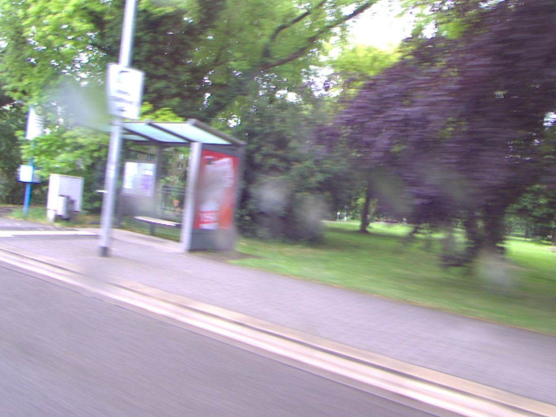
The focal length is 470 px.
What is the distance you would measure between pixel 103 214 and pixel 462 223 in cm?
1131

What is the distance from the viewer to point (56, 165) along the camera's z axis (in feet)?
48.3

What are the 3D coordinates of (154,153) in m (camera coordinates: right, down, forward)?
(-3.69, -1.60, 14.85)

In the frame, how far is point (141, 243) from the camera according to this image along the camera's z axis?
11.7 m

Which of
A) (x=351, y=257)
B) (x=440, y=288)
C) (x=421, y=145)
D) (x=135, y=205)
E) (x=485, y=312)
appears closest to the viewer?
(x=485, y=312)

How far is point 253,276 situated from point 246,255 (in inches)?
111

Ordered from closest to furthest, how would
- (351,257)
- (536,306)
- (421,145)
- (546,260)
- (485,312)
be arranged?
(485,312) → (421,145) → (536,306) → (351,257) → (546,260)

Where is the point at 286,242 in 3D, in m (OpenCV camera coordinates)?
(0.31, 1.08, 15.84)

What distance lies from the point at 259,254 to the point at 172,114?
5256mm

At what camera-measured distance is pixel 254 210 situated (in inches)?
605

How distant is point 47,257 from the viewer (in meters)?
8.67

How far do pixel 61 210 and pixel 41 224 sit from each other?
954mm

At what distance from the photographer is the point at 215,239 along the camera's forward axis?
11.2m

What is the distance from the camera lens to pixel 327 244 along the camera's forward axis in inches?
712

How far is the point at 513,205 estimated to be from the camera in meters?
10.8

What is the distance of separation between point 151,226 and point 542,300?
10028 mm

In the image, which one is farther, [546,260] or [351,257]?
[546,260]

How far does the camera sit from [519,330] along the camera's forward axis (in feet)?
20.5

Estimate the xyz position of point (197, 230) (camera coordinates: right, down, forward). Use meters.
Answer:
(-1.77, 0.48, 10.80)

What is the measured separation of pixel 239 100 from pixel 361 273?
464 inches

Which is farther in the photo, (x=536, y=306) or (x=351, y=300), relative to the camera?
(x=536, y=306)

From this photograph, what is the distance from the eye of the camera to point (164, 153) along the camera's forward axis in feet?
47.4

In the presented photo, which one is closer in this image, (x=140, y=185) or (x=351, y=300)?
(x=351, y=300)
